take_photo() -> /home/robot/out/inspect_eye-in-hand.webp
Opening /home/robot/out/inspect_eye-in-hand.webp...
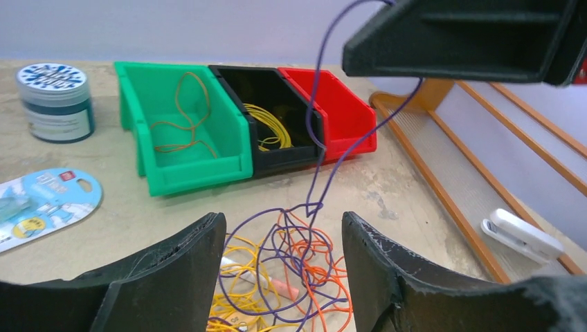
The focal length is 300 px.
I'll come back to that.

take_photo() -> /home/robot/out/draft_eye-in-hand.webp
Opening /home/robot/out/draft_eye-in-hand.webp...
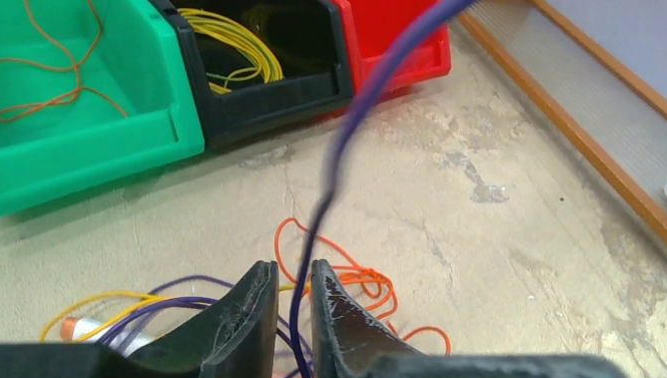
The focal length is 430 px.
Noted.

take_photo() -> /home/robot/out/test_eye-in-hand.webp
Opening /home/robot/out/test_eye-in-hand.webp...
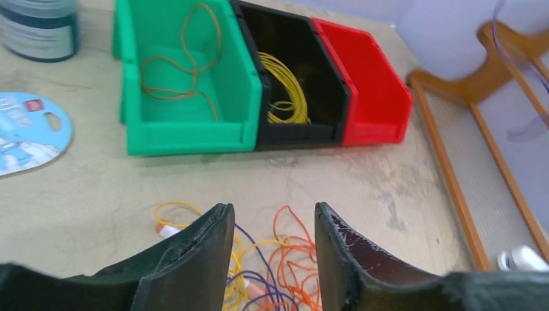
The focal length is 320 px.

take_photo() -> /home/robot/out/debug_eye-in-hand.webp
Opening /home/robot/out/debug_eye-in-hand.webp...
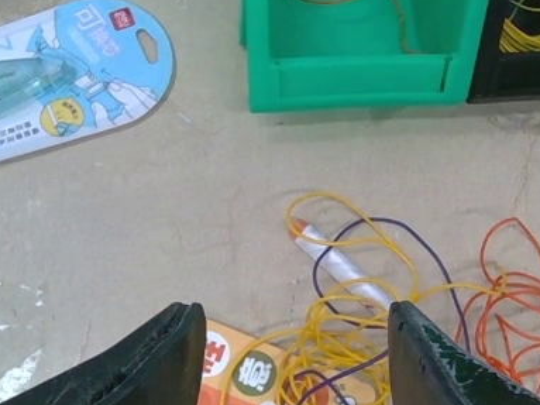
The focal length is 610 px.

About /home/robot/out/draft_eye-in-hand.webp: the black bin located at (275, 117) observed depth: 27.7 centimeters
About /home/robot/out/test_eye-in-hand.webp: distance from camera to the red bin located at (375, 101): 48.1 centimeters
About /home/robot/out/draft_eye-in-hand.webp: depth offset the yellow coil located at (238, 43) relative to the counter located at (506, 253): 7.2 centimeters
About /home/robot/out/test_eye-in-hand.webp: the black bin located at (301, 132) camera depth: 35.8 centimeters
